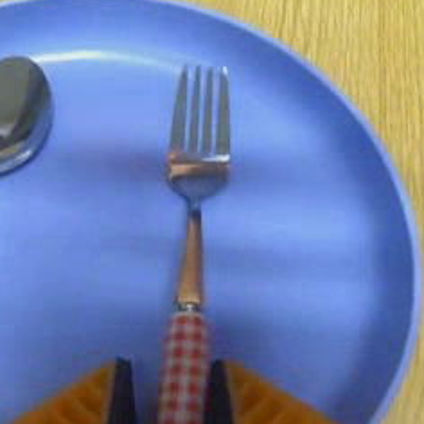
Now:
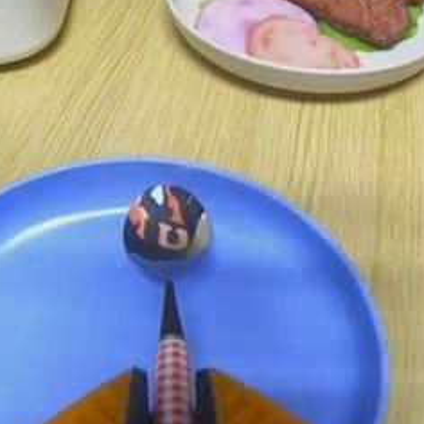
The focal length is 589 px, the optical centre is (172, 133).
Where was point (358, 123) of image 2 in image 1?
out of view
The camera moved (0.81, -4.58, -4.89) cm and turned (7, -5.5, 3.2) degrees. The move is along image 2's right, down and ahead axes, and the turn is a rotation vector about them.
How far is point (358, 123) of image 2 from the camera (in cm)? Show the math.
Match in image 1: out of view, so can't triangulate
Estimated depth ≈ 32.9 cm
